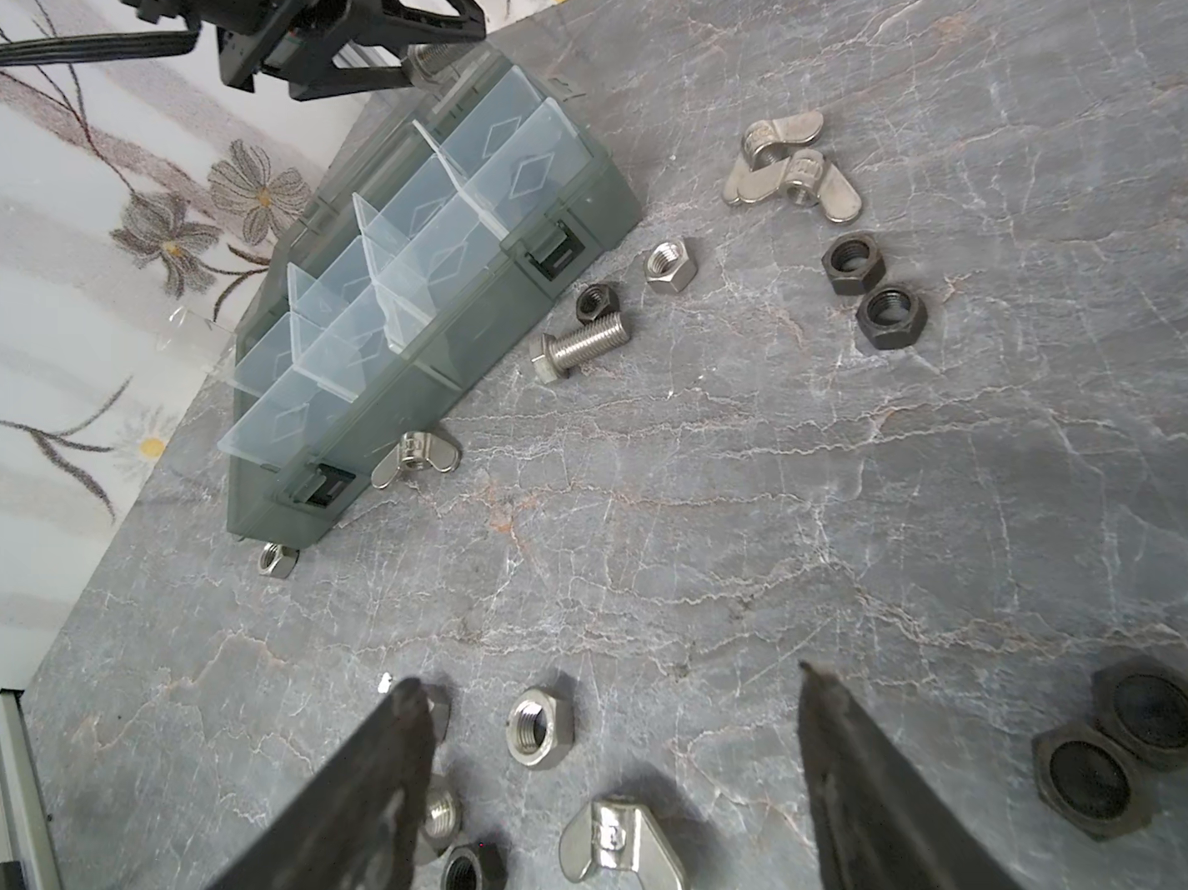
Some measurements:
<question>If someone viewed this photo upside down, would the small black nut seen at x=894, y=315 look higher than the silver nut seen at x=543, y=714 to them?</question>
<answer>No</answer>
<question>If the silver nut seen at x=543, y=714 is tapped gently on its left side as the camera sees it, so it shifts a bit, are the small black nut seen at x=894, y=315 and the silver nut seen at x=543, y=714 closer together or further apart afterwards?</question>
<answer>Closer together</answer>
